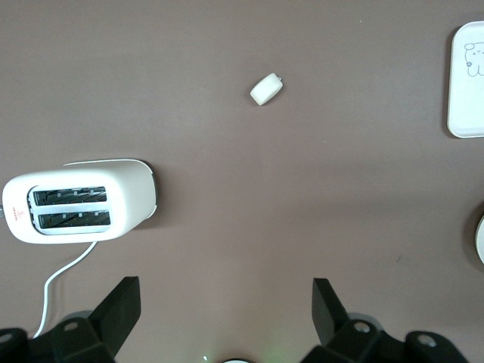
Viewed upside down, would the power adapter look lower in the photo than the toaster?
yes
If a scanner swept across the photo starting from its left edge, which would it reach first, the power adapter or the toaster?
the toaster
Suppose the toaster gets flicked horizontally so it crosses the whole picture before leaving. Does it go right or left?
right
